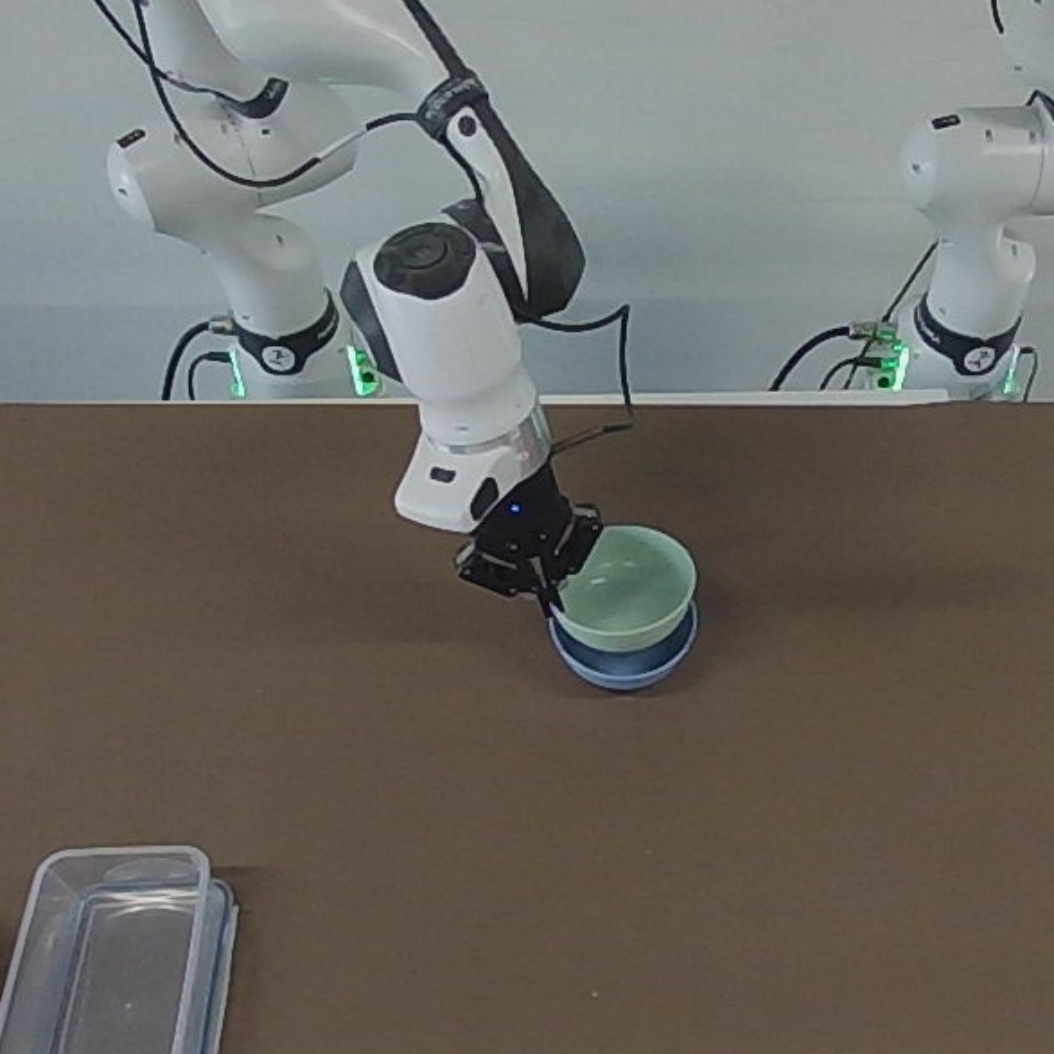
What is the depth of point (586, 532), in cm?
91.2
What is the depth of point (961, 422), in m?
1.234
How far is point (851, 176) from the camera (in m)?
1.733
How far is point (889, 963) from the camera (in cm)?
88.3
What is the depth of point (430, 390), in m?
0.751
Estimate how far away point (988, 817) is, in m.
0.961
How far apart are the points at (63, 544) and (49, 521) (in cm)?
4.4
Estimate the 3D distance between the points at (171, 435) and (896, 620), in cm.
80.1
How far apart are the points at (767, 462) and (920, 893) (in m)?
0.498
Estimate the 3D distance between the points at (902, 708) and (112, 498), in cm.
82.8
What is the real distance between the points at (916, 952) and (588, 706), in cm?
35.2
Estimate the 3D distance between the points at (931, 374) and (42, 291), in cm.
145.3
